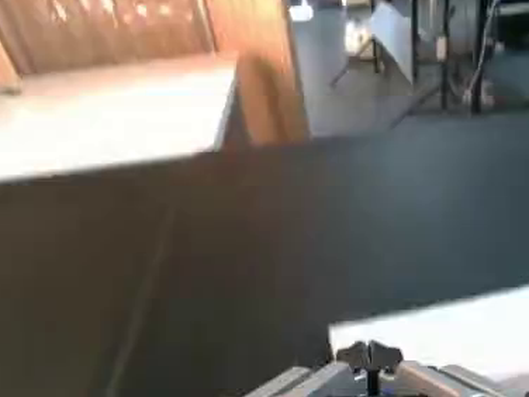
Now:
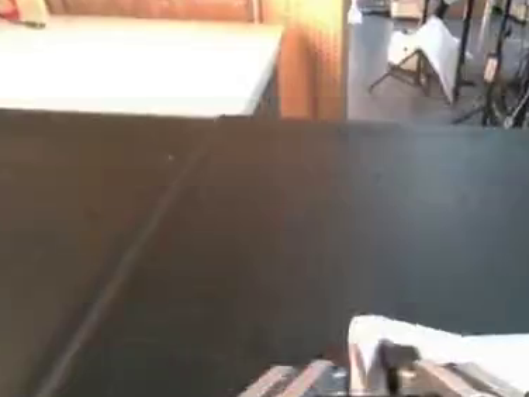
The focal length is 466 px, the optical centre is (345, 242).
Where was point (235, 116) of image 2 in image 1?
[205, 151]
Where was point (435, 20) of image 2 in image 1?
[384, 5]
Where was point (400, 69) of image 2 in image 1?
[358, 59]
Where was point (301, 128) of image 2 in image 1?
[263, 156]
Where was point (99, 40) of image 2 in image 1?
[71, 98]
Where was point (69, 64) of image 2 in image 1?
[52, 128]
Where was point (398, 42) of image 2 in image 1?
[353, 32]
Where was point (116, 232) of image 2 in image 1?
[130, 272]
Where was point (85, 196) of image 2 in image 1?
[99, 247]
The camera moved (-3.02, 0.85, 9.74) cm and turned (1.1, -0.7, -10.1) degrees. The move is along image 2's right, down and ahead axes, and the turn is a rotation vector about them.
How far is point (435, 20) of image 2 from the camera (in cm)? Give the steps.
In image 1: (384, 5)
Lens distortion: small
Corrected for the turn = (384, 5) rotated by (-1.1, 0.7, 10.1) degrees = (429, 27)
Shift in y = 27 - 20 = 7 px, too small to triangulate
Depth ≈ 320.8 cm
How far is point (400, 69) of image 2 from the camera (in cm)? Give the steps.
In image 1: (358, 59)
Lens distortion: small
Corrected for the turn = (358, 59) rotated by (-1.1, 0.7, 10.1) degrees = (394, 75)
Shift in x = 394 - 400 = -6 px, too small to triangulate
Depth ≈ 368.9 cm
